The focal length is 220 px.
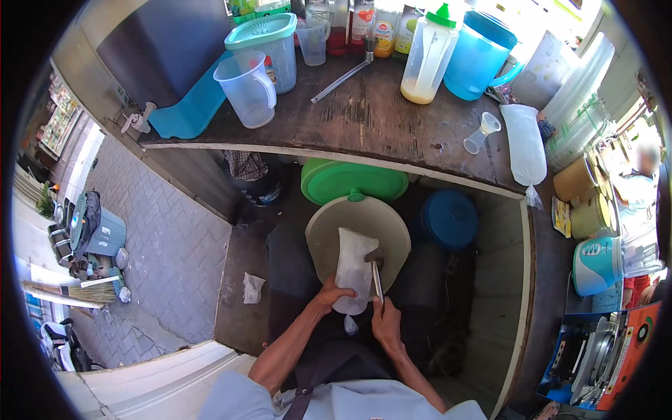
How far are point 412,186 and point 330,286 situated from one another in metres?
0.94

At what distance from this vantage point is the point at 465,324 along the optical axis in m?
0.98

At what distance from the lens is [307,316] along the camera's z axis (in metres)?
0.45

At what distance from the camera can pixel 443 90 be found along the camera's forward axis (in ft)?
1.45

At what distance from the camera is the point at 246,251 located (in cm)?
112.4

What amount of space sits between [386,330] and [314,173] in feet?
1.50

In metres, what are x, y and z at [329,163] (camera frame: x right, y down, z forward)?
(-0.038, -0.130, 0.564)

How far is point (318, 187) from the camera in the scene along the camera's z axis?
67.2cm

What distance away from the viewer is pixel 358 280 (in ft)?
1.74

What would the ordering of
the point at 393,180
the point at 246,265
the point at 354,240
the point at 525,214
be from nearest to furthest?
the point at 525,214
the point at 354,240
the point at 393,180
the point at 246,265

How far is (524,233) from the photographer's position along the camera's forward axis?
36.1cm

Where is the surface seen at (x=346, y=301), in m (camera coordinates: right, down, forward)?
(0.007, 0.218, 0.499)

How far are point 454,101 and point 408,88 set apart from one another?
149 mm

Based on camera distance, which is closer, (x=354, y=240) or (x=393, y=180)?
(x=354, y=240)

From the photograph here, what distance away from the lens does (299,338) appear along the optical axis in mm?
406

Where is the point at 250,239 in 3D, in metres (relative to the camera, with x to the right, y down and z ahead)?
(-0.532, 0.154, 1.155)

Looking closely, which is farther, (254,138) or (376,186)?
(376,186)

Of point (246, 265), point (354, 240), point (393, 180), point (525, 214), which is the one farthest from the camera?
point (246, 265)

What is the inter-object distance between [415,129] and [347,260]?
347mm

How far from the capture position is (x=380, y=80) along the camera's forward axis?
434mm

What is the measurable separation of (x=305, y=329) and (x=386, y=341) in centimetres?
18.4

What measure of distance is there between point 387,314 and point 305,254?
10.80 inches

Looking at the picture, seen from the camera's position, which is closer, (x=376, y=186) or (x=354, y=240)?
(x=354, y=240)
